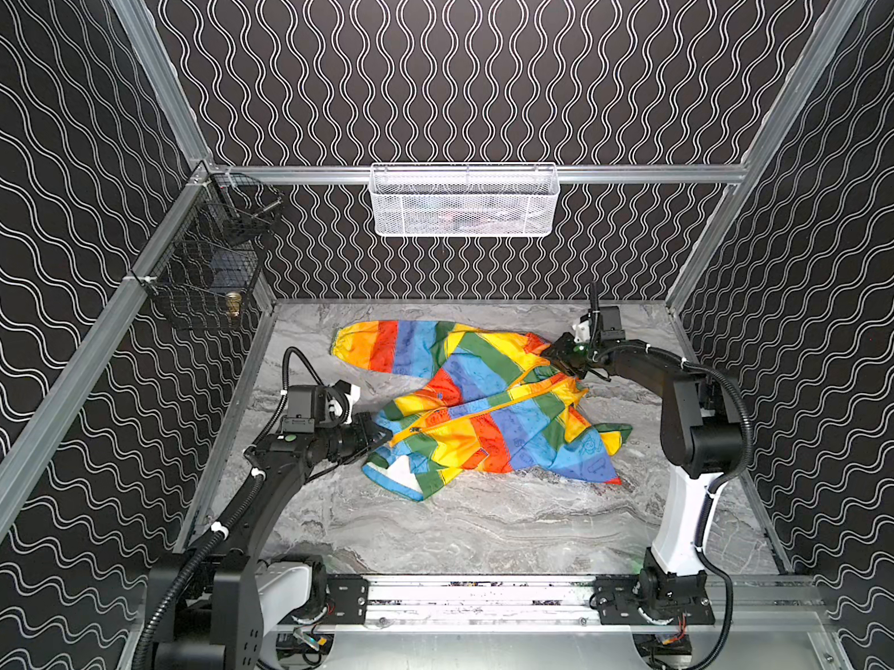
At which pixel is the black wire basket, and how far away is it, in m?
(204, 277), 0.955 m
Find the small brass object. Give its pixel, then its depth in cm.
(233, 298), 82.3 cm
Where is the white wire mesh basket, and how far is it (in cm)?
(513, 206), 96.4 cm
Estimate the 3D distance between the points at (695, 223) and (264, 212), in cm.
102.9
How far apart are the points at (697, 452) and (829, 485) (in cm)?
39.0
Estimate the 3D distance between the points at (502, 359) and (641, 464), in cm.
38.1
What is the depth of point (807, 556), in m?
0.790
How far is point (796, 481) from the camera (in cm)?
82.0
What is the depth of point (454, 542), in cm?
82.2
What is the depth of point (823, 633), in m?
0.727
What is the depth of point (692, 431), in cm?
55.8
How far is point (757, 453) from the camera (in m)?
0.930
